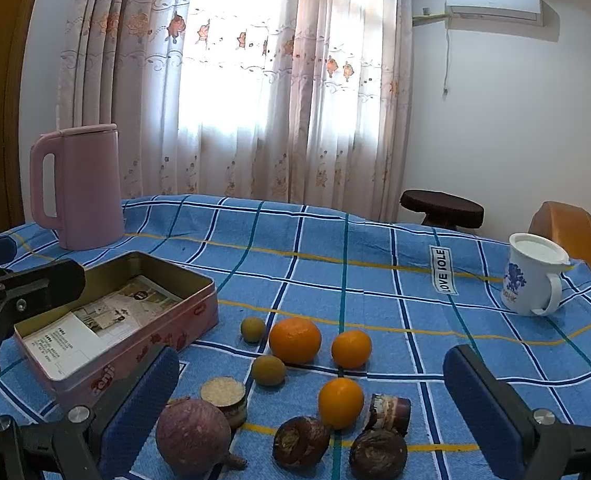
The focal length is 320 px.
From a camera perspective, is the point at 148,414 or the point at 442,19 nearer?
the point at 148,414

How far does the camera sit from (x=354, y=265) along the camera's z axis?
48.1cm

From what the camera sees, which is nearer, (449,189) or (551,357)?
(551,357)

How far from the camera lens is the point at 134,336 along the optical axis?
0.228m

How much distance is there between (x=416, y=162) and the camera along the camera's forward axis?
249.6 cm

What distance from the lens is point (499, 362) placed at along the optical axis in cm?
26.7

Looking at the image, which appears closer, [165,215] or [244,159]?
[165,215]

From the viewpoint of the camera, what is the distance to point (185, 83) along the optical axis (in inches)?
44.17

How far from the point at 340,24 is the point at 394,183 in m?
1.322

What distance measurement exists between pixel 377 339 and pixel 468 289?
21.3 centimetres

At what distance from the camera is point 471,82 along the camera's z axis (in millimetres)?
2032

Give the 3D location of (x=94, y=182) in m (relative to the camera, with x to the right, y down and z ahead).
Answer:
(-0.347, -0.101, 0.468)

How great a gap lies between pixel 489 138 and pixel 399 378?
8.038ft

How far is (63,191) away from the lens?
44.4cm

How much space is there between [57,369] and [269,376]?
0.668 ft

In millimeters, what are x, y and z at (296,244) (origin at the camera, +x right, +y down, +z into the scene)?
(2, 7, 511)

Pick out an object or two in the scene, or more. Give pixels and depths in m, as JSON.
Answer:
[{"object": "pink tin box", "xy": [181, 328], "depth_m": 0.278}, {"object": "white mug", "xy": [534, 274], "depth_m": 0.339}, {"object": "purple passion fruit", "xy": [193, 438], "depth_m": 0.150}]

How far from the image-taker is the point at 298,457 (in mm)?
163
